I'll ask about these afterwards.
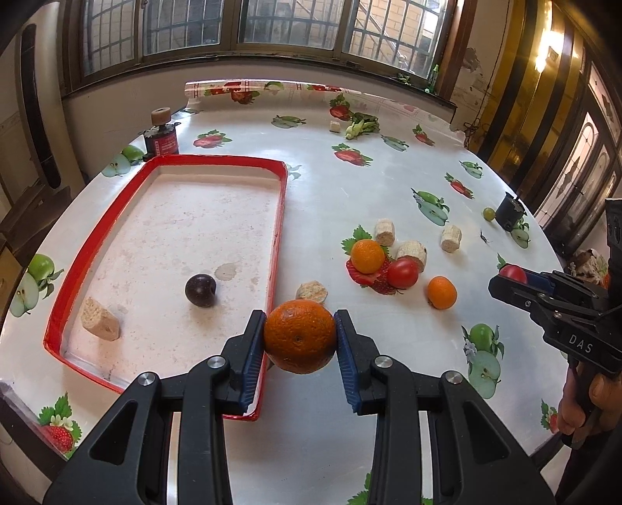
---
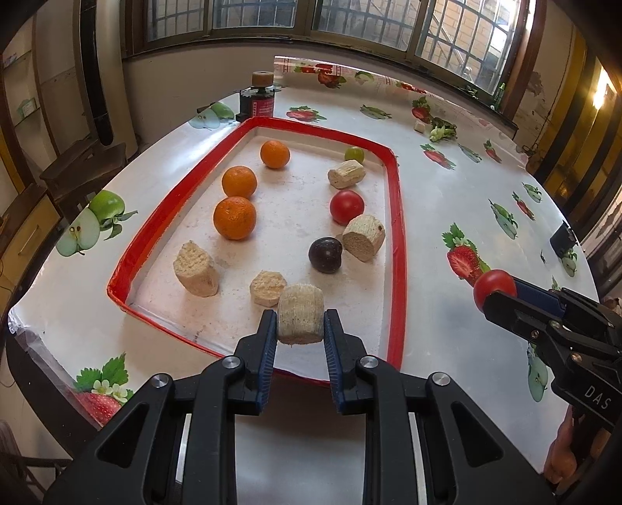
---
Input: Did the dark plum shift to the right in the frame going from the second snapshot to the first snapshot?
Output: no
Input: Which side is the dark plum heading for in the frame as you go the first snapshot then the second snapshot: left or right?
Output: right
